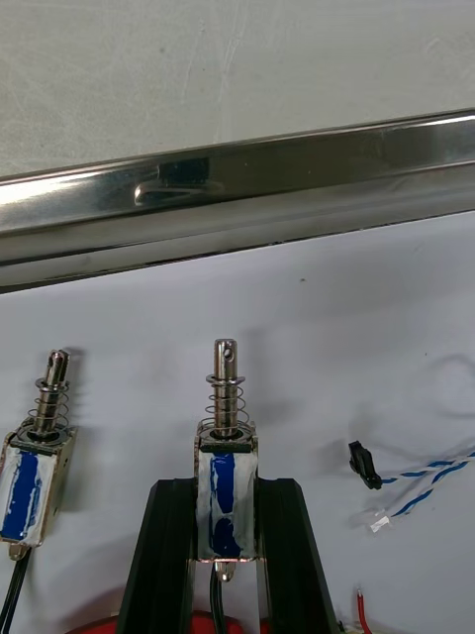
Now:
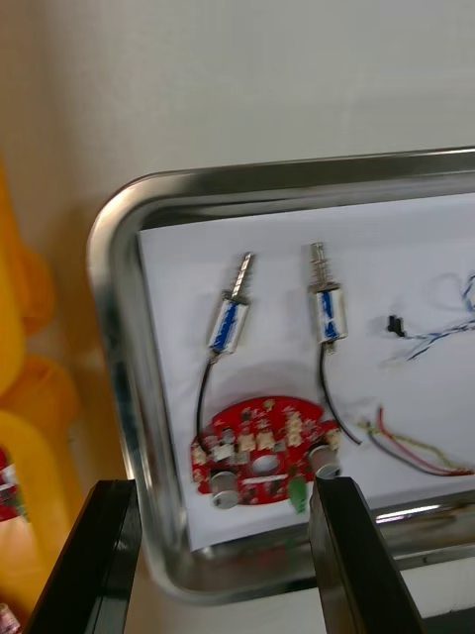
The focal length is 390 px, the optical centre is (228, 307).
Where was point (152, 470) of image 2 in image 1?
out of view
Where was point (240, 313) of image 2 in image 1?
[45, 470]
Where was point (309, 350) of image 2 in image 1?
hidden
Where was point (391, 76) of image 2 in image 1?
[300, 16]
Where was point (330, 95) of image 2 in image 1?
[187, 56]
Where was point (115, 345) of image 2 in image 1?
out of view
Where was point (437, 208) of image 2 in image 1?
[418, 244]
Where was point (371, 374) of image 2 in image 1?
[333, 541]
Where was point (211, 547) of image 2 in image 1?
out of view
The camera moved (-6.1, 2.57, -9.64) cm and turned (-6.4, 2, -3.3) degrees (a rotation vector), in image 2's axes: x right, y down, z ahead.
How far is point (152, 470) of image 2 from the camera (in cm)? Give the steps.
In image 1: out of view, so can't triangulate
Depth ≈ 21.0 cm
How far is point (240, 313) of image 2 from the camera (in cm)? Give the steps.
In image 1: (45, 470)
Lens distortion: small
With the camera's turn undone = (45, 470) rotated by (6.4, -2, 3.3) degrees = (28, 412)
Shift in x = 28 - 240 = -212 px
Pixels from centre = 28 - 228 = -200 px
Depth = (focal length * move right - pixels from centre * move ahead) / shift = (390 * (-6.1) - (-200) * (-9.64)) / (-212) = (-2379 - 1928) / (-212) = -4307 / (-212) = 20.3 cm
